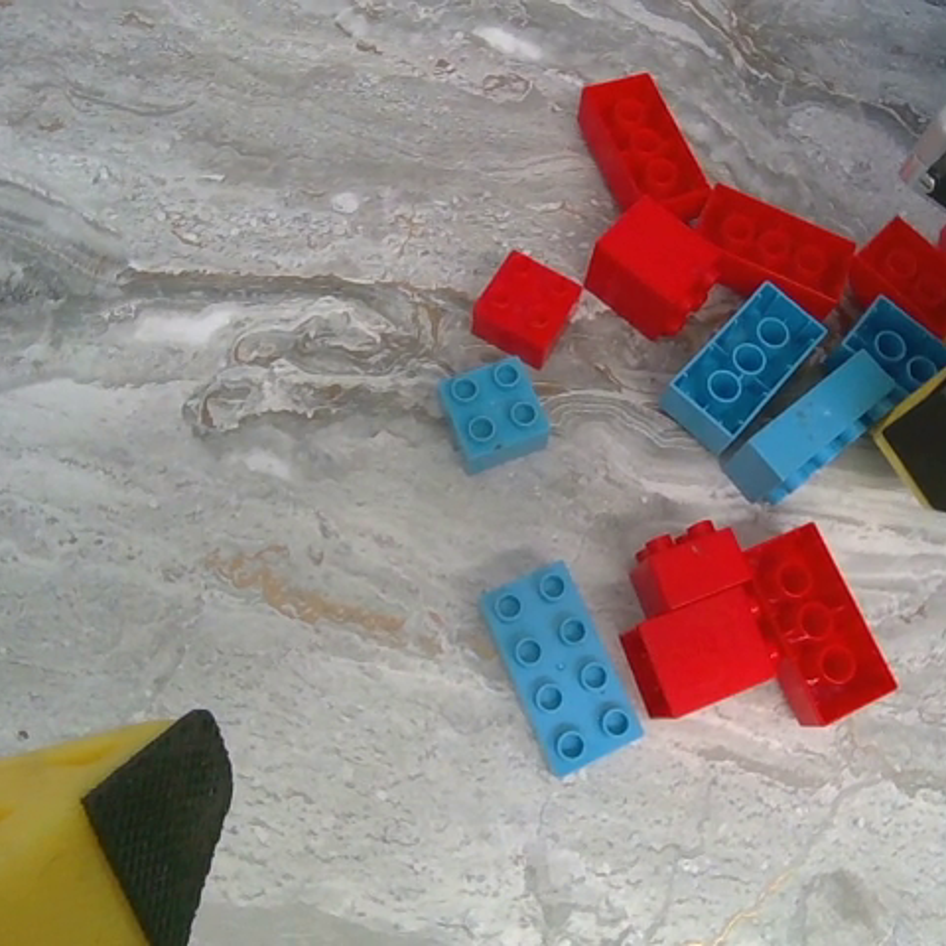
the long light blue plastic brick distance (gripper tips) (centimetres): 16
